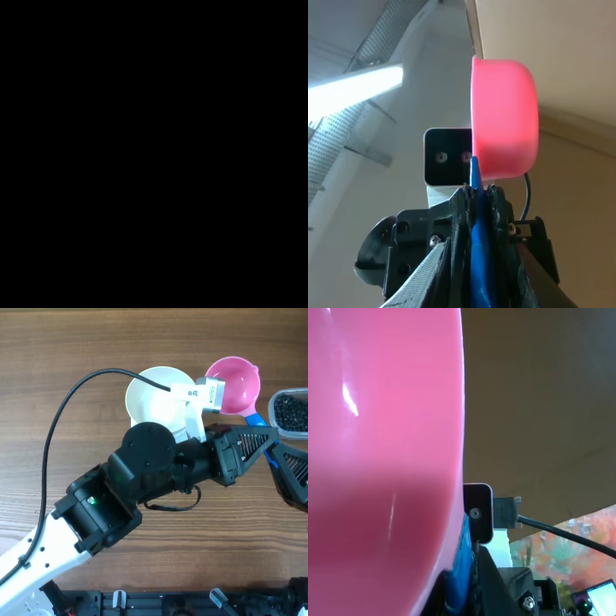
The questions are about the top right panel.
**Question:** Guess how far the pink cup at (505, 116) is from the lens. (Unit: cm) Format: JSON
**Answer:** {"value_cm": 14.1}

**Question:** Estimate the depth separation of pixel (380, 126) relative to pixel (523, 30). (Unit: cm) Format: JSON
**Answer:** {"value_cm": 174.3}

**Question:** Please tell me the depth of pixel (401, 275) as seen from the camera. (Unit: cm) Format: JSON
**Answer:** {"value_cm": 16.9}

